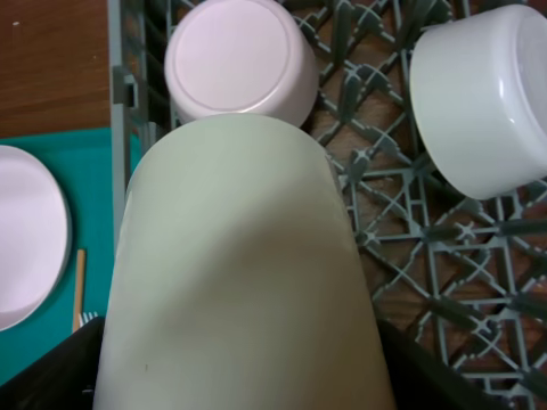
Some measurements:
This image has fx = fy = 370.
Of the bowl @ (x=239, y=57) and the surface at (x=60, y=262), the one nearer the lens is the bowl @ (x=239, y=57).
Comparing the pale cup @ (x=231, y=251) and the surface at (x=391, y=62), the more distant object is the surface at (x=391, y=62).
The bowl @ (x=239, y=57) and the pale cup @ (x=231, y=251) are 20.5 cm apart.
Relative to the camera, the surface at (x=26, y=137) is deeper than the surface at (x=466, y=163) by 13.4 cm.
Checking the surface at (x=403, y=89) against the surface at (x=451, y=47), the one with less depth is the surface at (x=451, y=47).
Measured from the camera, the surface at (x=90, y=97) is 36.8 cm away.
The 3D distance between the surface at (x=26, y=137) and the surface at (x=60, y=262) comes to 13.8 cm.
